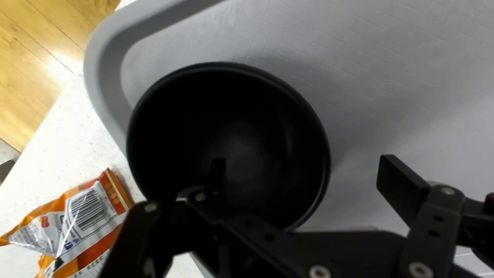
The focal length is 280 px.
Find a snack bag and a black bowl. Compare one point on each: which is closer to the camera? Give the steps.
Snack bag: pixel (69, 229), depth ≈ 23.9 cm
Black bowl: pixel (218, 111), depth ≈ 19.5 cm
Comparison: 19.5 < 23.9
Closer to the camera: black bowl
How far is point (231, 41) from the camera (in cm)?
19.5
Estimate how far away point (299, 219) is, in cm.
17.5
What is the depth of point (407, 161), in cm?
21.6
